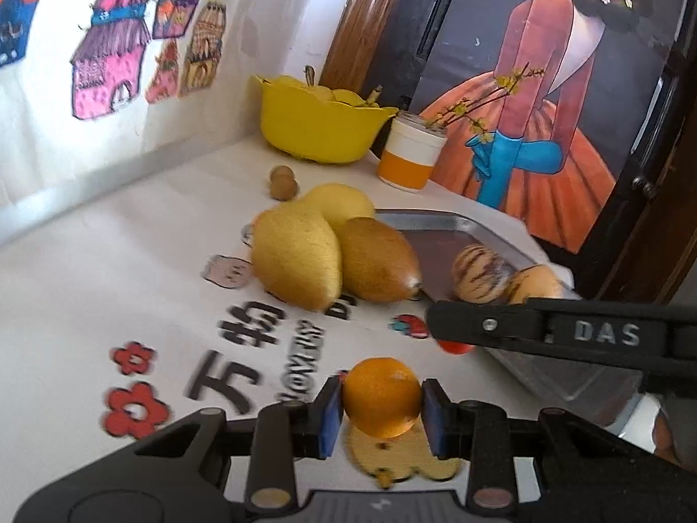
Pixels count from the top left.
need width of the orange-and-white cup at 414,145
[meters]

0.076

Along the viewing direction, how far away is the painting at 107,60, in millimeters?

168

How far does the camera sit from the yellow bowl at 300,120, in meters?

0.436

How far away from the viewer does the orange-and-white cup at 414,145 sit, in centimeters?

49.4

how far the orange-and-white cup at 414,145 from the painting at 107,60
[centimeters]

40.2

